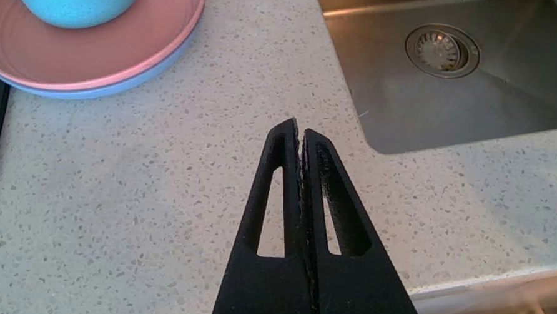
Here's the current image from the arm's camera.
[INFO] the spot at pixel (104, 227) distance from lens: 29.2 centimeters
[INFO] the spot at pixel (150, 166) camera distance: 31.5 centimeters
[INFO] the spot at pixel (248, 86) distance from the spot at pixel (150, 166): 10.7 centimeters
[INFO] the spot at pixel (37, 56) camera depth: 34.4 centimeters
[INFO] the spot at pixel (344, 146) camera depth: 32.4 centimeters
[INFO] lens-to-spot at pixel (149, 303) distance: 26.6 centimeters
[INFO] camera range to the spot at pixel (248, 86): 35.2 centimeters
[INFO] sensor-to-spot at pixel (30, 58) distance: 34.1 centimeters
